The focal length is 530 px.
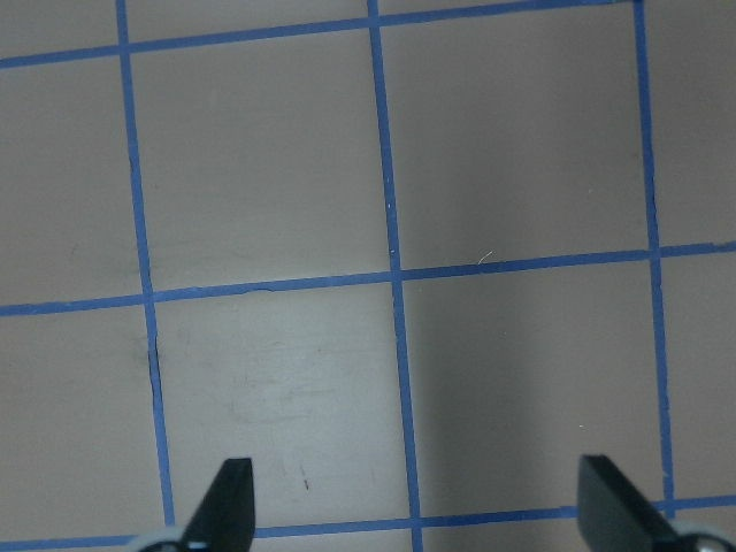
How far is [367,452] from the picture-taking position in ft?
1.688

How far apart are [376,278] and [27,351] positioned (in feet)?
1.162

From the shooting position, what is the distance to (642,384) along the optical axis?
0.502 m

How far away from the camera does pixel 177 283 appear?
518 mm

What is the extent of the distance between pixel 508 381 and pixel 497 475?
0.301ft

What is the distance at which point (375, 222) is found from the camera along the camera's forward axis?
508 millimetres

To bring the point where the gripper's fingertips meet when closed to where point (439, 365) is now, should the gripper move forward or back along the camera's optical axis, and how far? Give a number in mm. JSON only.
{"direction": "forward", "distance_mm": 349}

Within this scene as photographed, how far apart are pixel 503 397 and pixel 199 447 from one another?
29.9cm

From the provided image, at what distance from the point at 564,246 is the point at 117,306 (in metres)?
0.434

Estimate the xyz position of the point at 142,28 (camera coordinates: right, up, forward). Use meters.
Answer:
(-0.223, 0.238, 0.511)

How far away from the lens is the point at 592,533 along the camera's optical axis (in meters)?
0.136

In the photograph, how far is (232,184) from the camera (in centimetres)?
51.2

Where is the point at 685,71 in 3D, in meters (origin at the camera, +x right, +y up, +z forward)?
(0.290, 0.188, 0.491)

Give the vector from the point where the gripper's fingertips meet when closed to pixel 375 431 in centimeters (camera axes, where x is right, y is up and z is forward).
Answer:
(-1.0, -9.3, 35.3)

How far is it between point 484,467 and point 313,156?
340 millimetres

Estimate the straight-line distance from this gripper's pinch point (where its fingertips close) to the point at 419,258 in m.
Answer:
0.356

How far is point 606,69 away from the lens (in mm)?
494

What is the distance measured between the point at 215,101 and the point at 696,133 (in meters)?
0.453

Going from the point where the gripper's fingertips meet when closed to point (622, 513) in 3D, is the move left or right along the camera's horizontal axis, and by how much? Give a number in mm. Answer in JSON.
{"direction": "right", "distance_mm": 44}

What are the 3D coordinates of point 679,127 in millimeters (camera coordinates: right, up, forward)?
(284, 137, 493)

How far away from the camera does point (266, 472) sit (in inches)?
20.45

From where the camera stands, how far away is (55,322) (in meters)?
0.523
